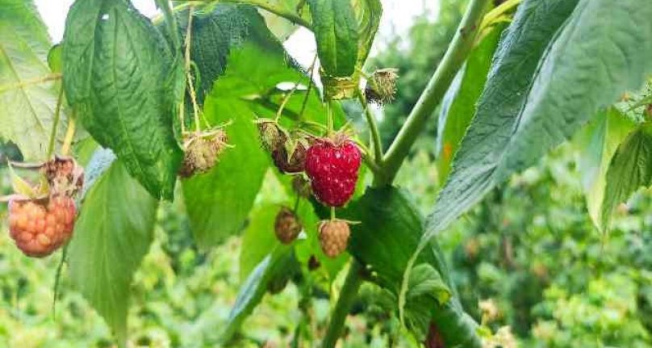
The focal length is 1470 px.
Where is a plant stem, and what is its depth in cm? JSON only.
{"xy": [188, 72], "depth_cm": 45.8}
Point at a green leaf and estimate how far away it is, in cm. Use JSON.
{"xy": [248, 155], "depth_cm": 61.0}
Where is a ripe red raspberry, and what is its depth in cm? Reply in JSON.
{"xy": [333, 170], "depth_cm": 49.5}
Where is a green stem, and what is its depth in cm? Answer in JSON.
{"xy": [55, 123], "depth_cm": 45.5}
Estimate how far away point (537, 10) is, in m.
0.41
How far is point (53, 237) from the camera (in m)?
0.45
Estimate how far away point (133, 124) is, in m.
0.42
